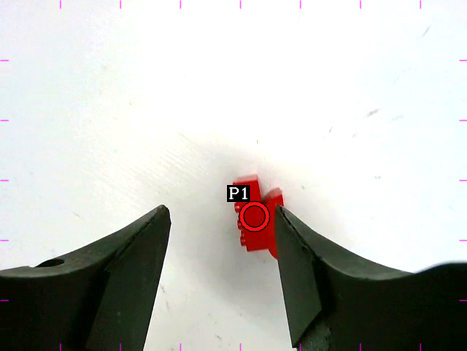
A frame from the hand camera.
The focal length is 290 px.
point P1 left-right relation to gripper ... right
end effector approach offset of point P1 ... 52 millimetres
